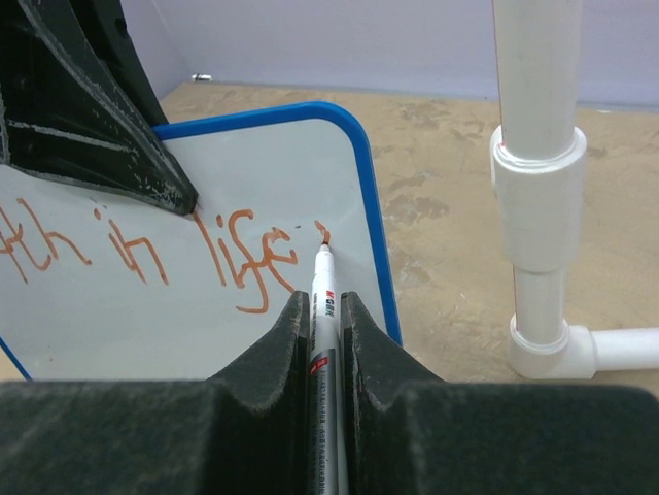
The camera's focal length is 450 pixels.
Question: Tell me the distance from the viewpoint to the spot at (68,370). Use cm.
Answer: It's 30.9 centimeters away.

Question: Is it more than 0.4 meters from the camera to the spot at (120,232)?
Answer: no

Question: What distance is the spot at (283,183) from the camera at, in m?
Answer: 0.195 meters or so.

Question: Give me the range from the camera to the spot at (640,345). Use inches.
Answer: Somewhere near 10.4 inches.

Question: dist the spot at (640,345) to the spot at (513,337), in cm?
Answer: It comes to 7.8 centimeters.

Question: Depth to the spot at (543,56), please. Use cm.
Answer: Depth: 13.7 centimeters.

